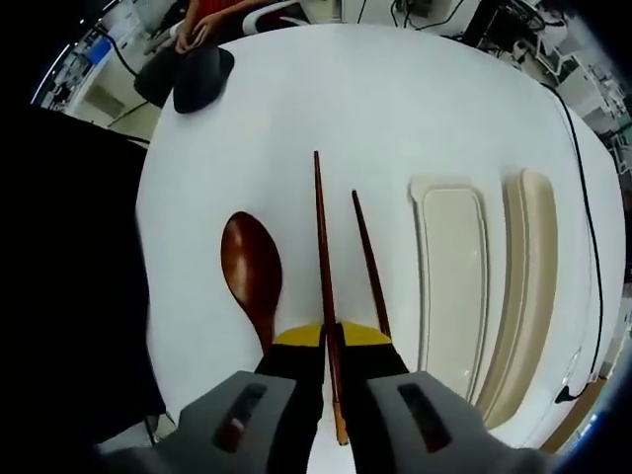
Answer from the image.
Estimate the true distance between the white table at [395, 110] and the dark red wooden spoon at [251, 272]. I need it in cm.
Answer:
About 15.1 cm.
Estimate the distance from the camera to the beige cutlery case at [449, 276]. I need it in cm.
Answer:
11.8 cm.
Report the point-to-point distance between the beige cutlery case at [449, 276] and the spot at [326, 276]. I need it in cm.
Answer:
My estimate is 8.1 cm.
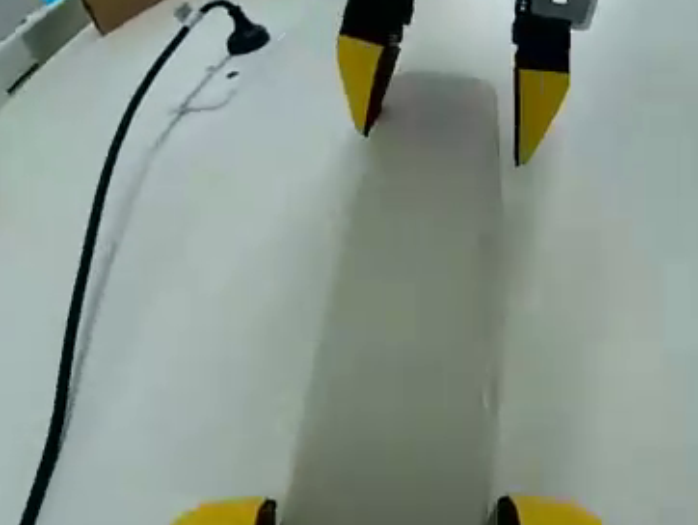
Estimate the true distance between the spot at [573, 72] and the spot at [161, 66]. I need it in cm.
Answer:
About 27.6 cm.
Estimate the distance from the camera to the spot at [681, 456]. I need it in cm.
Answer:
9.9 cm.
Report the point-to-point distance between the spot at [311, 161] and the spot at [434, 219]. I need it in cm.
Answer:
My estimate is 8.4 cm.
